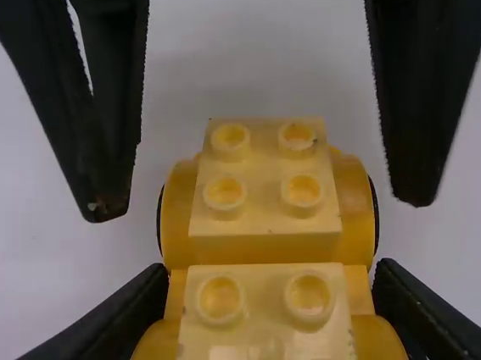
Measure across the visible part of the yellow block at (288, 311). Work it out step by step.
True span ~ 3.1 cm
Edges: (184, 311), (349, 311)
Span in the image = 349 - 184 = 165 px
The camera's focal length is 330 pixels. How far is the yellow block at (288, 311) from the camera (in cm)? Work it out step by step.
Distance from the camera = focal length * true span / span in the image = 330 * 3.1 / 165 = 6.2 cm
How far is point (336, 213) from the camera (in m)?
0.07
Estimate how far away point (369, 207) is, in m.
0.08
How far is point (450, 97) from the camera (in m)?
0.06
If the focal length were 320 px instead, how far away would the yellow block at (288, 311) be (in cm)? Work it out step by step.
Distance from the camera = focal length * true span / span in the image = 320 * 3.1 / 165 = 6.0 cm
